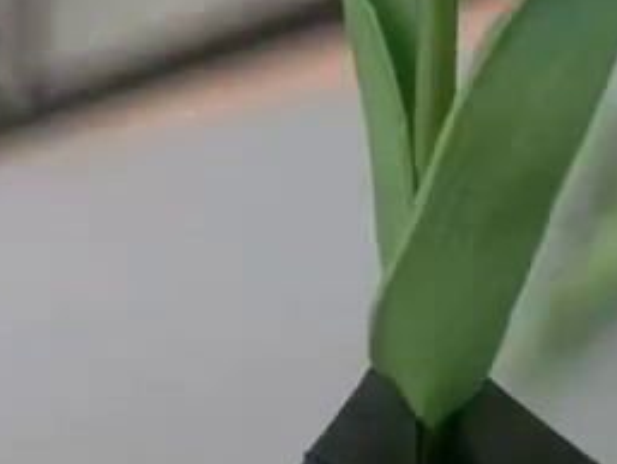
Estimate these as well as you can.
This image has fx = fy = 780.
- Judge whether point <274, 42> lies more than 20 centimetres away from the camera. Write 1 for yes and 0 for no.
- 1
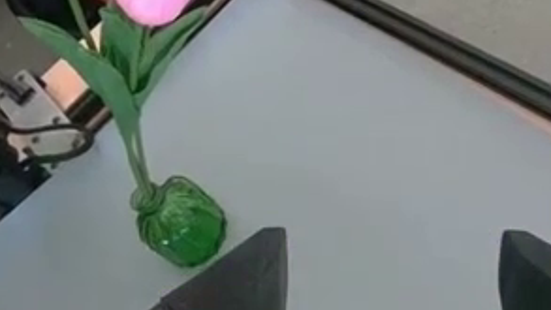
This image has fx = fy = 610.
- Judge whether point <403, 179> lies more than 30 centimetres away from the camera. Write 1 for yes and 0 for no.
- 1
